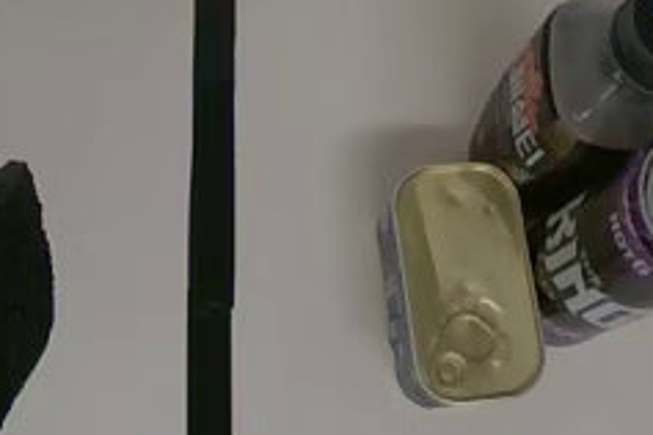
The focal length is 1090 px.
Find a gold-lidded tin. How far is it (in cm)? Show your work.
Position in the image: (464, 309)
Edges: (441, 167), (474, 399)
Size in the image = √((474 − 441)² + (399 − 167)²) = 234 px
Physical size ≈ 9.7 cm
Depth = focal length × physical size ÷ size in the image = 1090 × 9.7 ÷ 234 = 45.2 cm
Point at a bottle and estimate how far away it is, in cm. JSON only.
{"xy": [610, 75], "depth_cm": 40.4}
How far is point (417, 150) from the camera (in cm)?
51.7
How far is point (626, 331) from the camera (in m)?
0.519
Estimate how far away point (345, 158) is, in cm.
50.5
